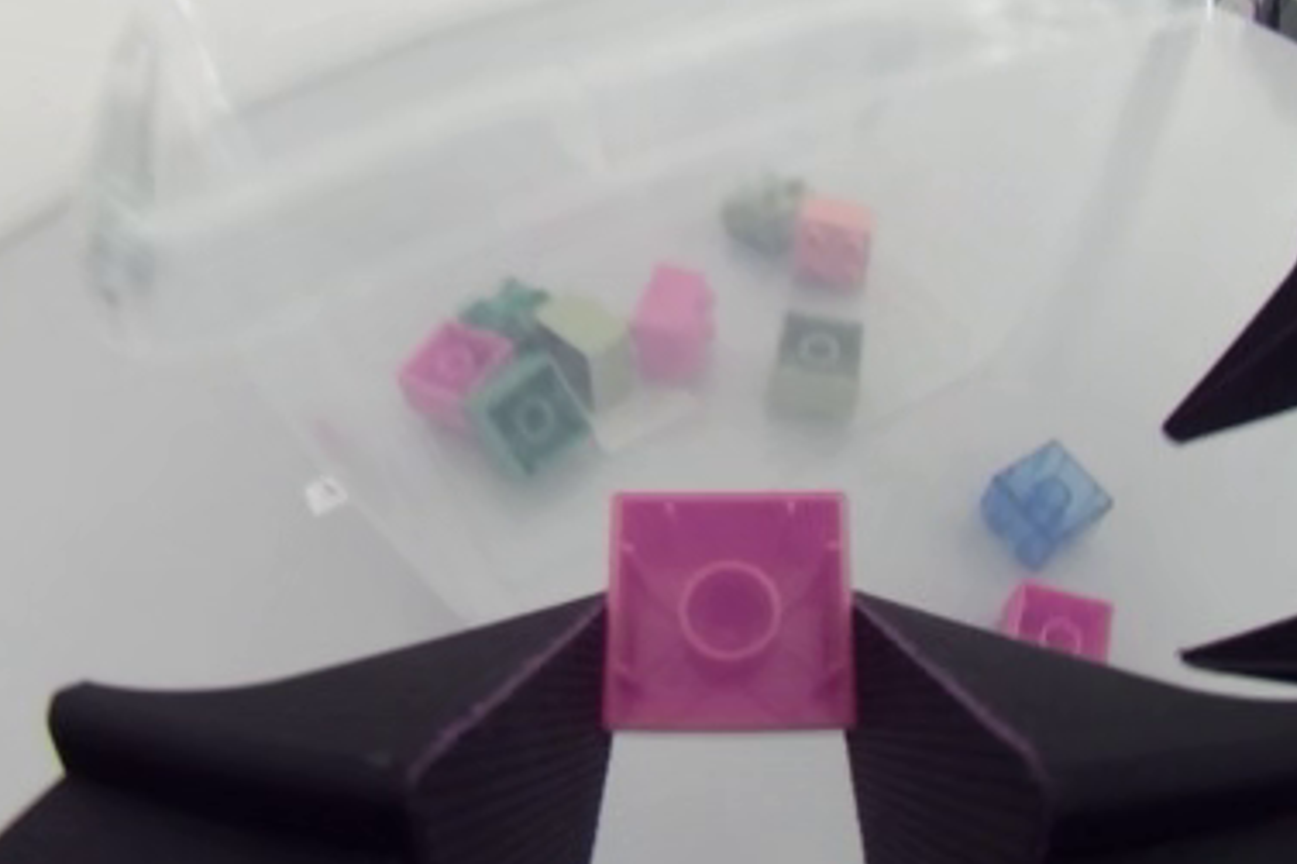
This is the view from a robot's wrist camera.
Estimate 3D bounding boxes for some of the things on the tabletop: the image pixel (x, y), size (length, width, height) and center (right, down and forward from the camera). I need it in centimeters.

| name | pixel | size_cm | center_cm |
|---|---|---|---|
| blue translucent toy block | [1040, 500] | [3.5, 3.0, 2.1] | [12.9, 2.8, 23.4] |

